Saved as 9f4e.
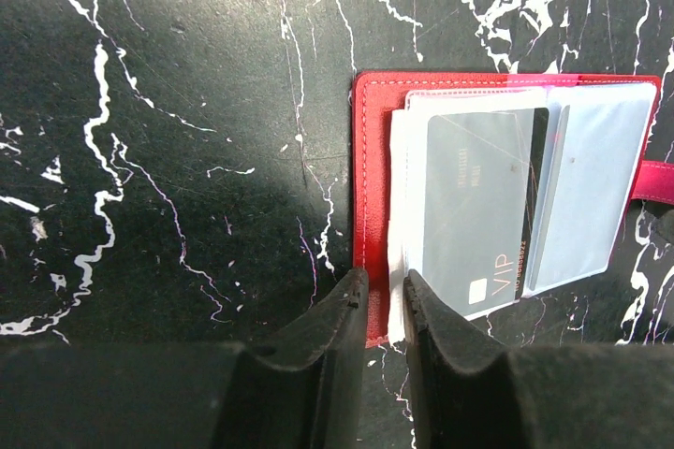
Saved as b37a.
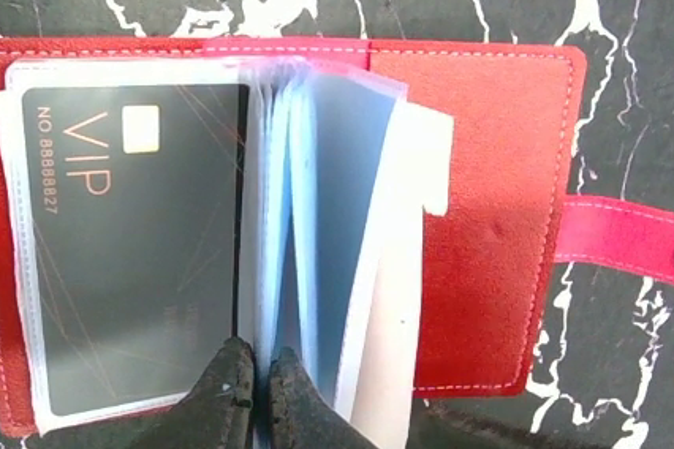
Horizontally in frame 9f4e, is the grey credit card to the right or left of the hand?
Right.

